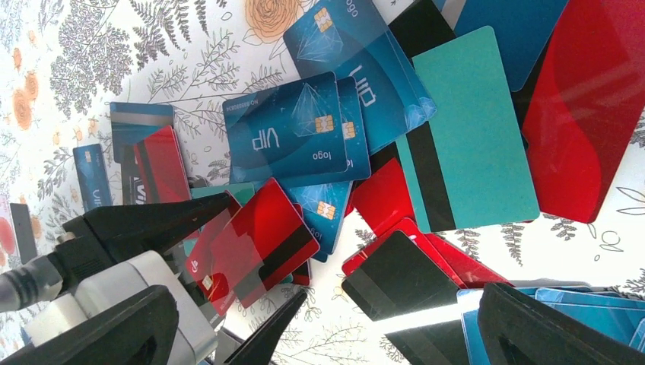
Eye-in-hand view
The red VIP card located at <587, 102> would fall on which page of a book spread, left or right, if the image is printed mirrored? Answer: Left
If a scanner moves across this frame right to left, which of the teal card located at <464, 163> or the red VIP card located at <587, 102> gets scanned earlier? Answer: The red VIP card
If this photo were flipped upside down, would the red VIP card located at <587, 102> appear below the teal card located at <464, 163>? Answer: Yes
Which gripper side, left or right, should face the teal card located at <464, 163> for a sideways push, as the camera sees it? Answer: Right
